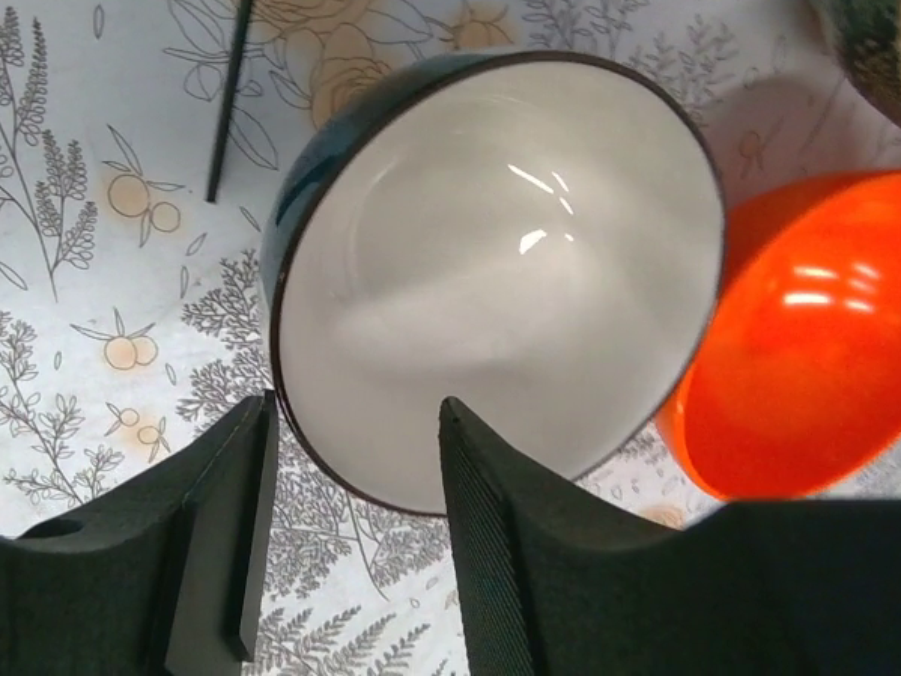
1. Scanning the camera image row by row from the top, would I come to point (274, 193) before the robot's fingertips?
yes
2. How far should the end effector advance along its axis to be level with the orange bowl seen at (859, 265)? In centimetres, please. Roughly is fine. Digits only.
7
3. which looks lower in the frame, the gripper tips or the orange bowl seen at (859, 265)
the gripper tips
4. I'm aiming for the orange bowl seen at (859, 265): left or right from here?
right
